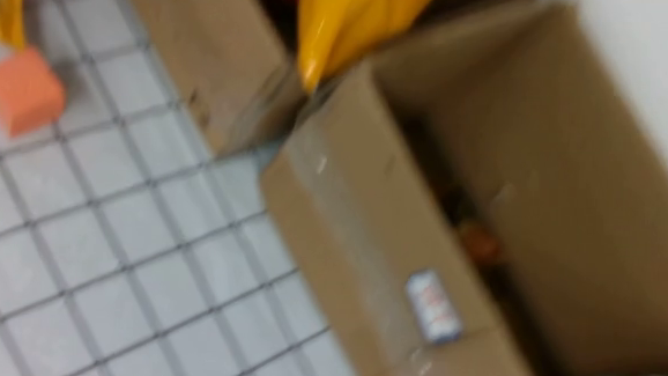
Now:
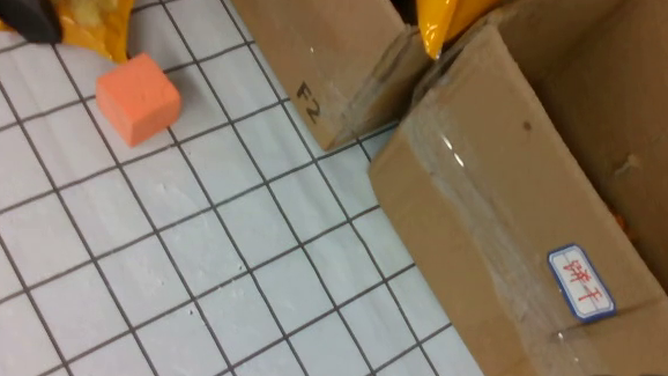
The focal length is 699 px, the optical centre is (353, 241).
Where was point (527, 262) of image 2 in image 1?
[388, 283]
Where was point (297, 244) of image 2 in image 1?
[176, 246]
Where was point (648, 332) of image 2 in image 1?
[482, 357]
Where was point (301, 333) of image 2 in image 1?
[174, 333]
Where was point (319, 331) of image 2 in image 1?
[193, 331]
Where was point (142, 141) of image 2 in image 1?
[23, 132]
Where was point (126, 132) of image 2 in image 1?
[6, 123]
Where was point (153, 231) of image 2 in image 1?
[25, 224]
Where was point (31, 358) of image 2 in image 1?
out of view
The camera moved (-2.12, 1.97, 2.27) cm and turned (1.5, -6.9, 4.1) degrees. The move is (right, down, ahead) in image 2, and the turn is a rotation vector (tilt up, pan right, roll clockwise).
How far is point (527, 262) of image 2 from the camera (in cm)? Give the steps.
In image 1: (388, 283)
Lens distortion: small
Without the rotation = (388, 283) rotated by (-1.5, 6.9, -4.1) degrees = (477, 296)
Parallax in x = 477 − 527 = -50 px
Pixels from centre = 477 − 353 = 124 px
Depth = (focal length × move right − pixels from centre × move ahead) ÷ parallax = (699 × (-2.12) − 124 × 2.27) ÷ (-50) = (-1481.88 − 281.48) ÷ (-50) = -1763.36 ÷ (-50) = 35.3 cm
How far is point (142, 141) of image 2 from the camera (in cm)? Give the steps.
In image 1: (23, 132)
Lens distortion: small
Without the rotation = (23, 132) rotated by (-1.5, 6.9, -4.1) degrees = (116, 175)
Parallax in y = 175 − 141 = 34 px
Pixels from centre = 175 − 241 = -66 px
Depth = (focal length × move down − pixels from centre × move ahead) ÷ parallax = (699 × 1.97 − (-66) × 2.27) ÷ 34 = (1377.03 − (-149.82)) ÷ 34 = 1526.85 ÷ 34 = 44.9 cm
